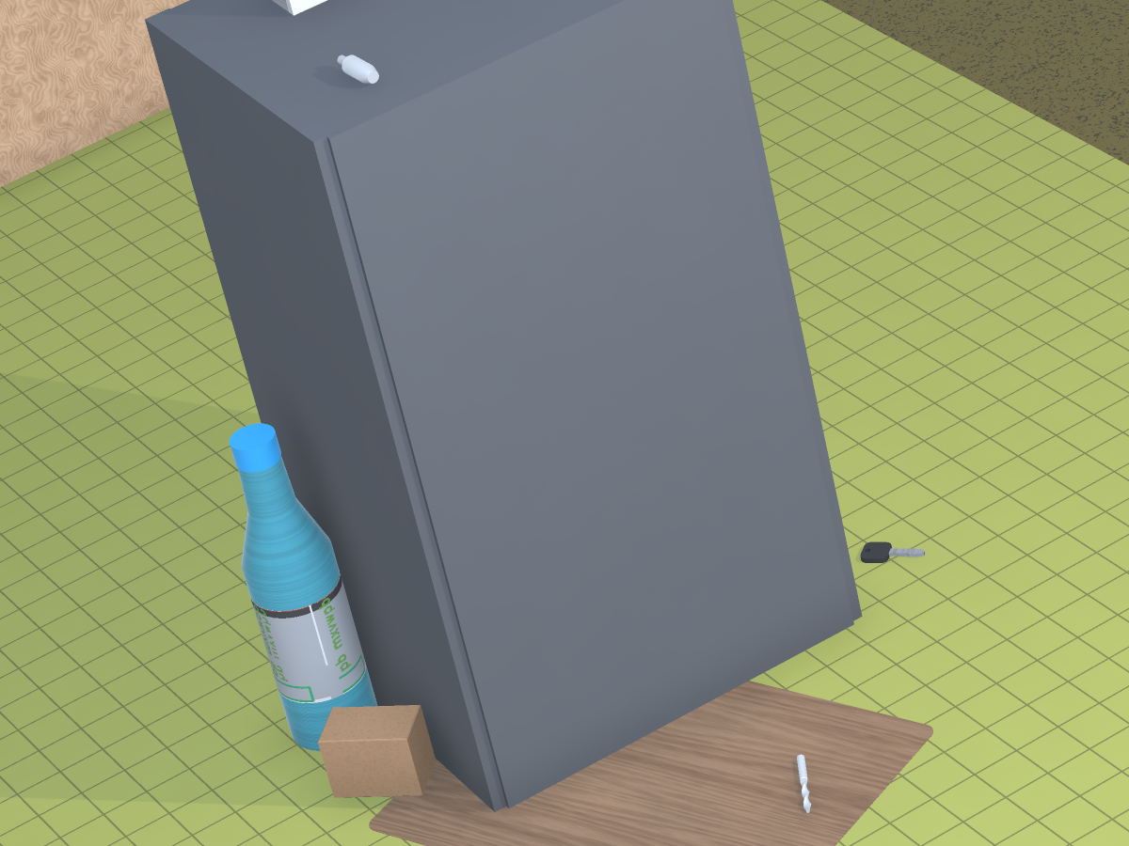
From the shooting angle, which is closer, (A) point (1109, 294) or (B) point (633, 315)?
(B) point (633, 315)

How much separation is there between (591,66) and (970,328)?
63.3 centimetres

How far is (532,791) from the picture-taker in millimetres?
2960

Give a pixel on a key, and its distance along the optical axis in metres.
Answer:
[884,552], 3.100 metres

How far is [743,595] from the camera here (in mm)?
2986

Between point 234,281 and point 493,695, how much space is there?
1.015 ft

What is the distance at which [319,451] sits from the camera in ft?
9.656

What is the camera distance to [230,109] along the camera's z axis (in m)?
2.795

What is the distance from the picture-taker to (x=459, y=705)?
114.99 inches

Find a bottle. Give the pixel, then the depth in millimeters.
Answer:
(296, 594), 2980 millimeters

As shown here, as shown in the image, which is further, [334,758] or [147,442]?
[147,442]

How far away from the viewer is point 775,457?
116.33 inches

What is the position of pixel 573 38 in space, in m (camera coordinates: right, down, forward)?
(0.005, -0.228, 2.749)

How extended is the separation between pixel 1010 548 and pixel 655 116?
1.496 ft

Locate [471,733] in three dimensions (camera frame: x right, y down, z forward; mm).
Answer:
(-58, 196, 2924)

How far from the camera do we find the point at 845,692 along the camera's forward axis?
298.5cm

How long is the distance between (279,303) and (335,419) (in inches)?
3.16

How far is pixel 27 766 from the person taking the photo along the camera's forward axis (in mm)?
3103

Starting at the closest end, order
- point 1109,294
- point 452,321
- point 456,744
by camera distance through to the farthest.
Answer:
point 452,321
point 456,744
point 1109,294
